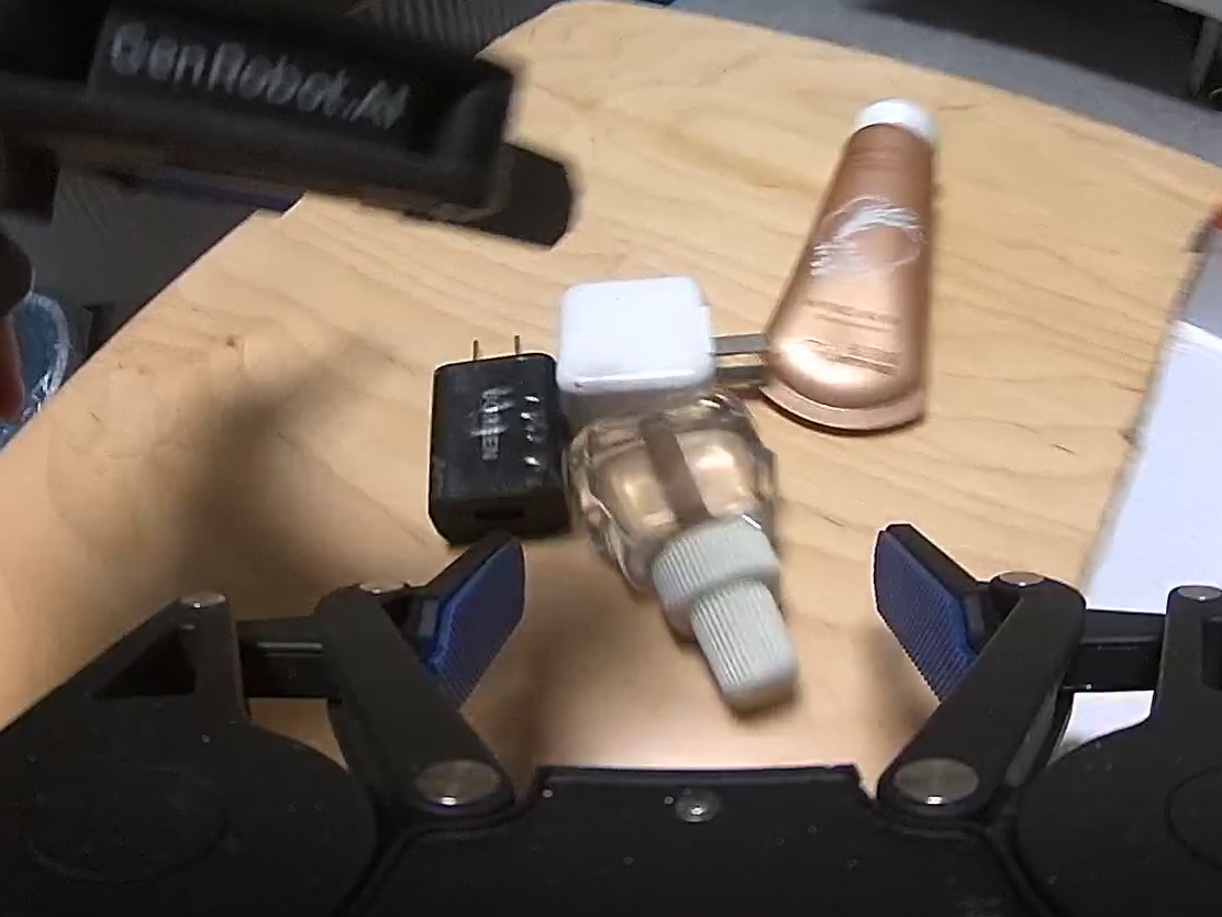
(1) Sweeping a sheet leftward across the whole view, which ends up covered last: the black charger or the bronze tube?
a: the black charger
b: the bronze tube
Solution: a
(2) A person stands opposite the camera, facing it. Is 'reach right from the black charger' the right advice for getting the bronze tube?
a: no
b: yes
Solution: a
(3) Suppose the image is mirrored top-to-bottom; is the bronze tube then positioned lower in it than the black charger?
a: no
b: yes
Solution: b
